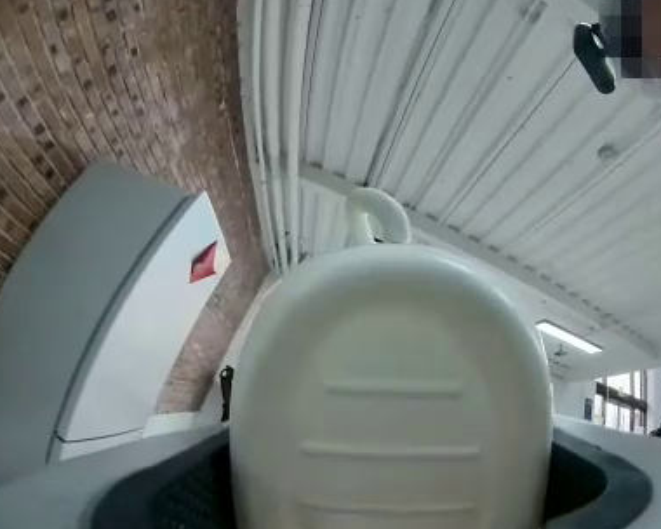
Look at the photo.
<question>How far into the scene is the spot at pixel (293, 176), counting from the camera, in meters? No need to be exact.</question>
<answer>2.09 m</answer>
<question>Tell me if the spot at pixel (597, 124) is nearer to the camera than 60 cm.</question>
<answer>no</answer>
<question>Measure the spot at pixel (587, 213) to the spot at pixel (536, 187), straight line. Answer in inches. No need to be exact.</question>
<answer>20 in</answer>
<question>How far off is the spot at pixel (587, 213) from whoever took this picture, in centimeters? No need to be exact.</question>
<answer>146 cm</answer>
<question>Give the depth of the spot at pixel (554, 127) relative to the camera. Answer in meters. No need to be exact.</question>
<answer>1.20 m</answer>
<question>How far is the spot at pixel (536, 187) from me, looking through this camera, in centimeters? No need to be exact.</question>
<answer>157 cm</answer>
